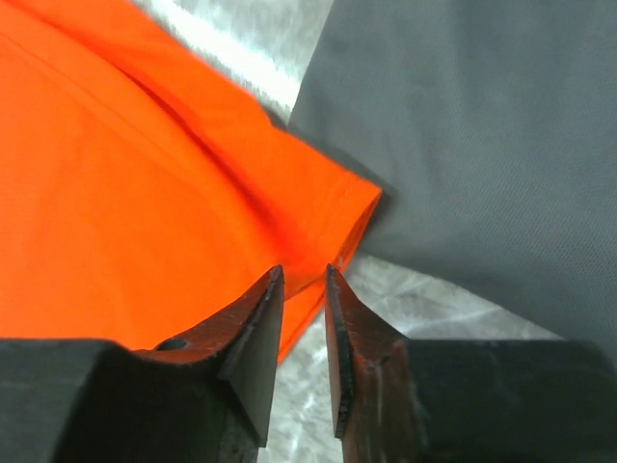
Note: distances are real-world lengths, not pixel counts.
A straight line from pixel (18, 204) to pixel (364, 428) would be two hundred seventy-four millimetres long.
A straight line from pixel (502, 19) to pixel (392, 151) would be sixty-eight millimetres long.
A straight line from pixel (373, 58) to pixel (72, 136) would be one hundred eighty-four millimetres long.
The z-distance from the camera to pixel (373, 58) is one hundred seventy-one millimetres.
